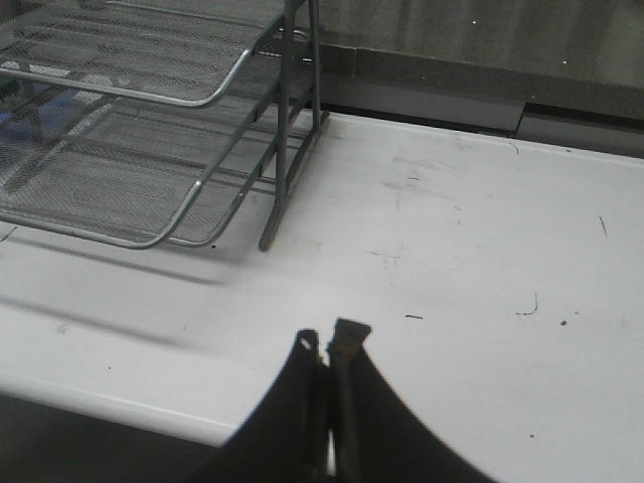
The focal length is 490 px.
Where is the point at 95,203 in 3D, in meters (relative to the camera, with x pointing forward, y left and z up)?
(0.497, 0.223, 0.026)

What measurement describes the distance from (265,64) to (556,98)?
37.4 cm

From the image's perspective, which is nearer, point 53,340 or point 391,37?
point 53,340

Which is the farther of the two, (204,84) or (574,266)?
(574,266)

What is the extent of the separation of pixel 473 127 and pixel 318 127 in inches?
8.47

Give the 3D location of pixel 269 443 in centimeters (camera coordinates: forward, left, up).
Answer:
(7.0, 0.7, -3.0)

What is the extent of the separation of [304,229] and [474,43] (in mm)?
362

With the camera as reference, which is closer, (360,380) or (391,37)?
(360,380)

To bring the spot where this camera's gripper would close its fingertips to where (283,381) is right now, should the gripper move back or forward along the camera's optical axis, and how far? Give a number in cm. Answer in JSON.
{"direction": "back", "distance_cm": 2.9}

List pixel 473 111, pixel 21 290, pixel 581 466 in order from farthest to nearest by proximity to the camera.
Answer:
pixel 473 111 > pixel 21 290 > pixel 581 466

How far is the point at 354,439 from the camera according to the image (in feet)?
0.233

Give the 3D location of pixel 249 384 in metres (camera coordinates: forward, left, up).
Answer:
(0.369, 0.052, -0.115)

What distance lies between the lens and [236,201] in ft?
1.411

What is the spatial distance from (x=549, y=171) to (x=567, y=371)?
0.986 ft

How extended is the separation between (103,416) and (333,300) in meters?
0.198

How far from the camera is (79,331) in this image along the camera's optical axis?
0.395 m

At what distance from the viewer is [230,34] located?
47.3 centimetres

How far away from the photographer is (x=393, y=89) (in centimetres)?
65.9

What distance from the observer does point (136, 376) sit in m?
0.368

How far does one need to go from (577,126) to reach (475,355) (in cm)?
39.2

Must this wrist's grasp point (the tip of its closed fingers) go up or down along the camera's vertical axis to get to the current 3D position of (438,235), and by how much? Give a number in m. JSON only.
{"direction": "up", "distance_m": 0.026}

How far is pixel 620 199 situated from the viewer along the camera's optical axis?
578mm

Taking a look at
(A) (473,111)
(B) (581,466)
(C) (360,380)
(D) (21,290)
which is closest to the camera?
(C) (360,380)

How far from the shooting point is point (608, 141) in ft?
2.114

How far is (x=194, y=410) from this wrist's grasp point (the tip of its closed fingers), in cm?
26.9

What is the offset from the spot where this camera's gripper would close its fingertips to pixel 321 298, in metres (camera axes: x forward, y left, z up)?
(0.321, 0.001, -0.029)

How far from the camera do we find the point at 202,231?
1.468ft
